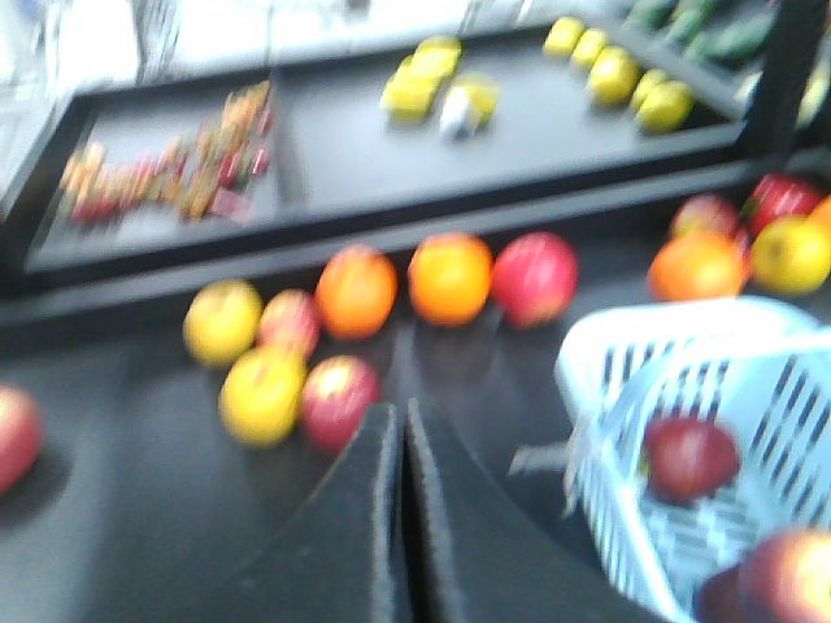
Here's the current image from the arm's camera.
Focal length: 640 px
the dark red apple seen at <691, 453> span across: 2.8 in
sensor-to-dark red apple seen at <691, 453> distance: 20.0 in
